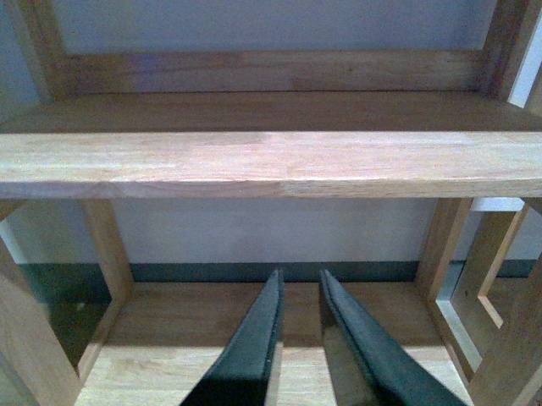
What's the remaining forward stroke to the shelf board at (x=275, y=144)?
(1) 151 millimetres
(2) 240 millimetres
(3) 95 millimetres
(4) 60 millimetres
=> 2
Could you tell me how far to the left or right the shelf board at (x=275, y=144) is from the fingers?
=> 4 millimetres left
